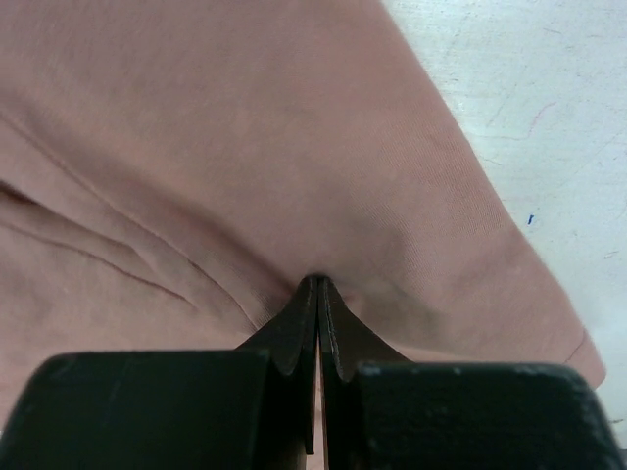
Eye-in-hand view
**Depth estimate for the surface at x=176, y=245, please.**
around 5in

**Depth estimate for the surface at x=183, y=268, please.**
around 6in

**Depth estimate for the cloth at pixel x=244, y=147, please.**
around 5in

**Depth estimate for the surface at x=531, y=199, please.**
around 5in

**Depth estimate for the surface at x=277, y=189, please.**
around 5in

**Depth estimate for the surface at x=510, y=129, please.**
around 5in

